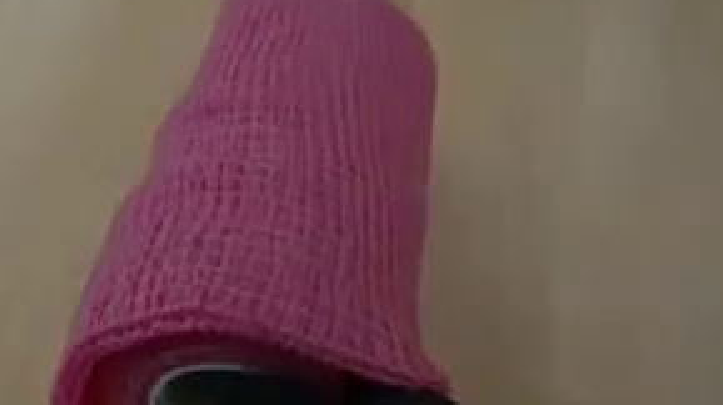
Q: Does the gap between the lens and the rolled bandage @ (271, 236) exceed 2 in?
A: Yep
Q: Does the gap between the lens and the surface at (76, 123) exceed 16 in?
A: Nope
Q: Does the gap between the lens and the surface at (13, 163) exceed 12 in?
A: Nope
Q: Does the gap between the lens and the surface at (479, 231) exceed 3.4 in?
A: Yep
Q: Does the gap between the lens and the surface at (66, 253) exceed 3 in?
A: Yep
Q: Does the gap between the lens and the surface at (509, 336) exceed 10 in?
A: Nope
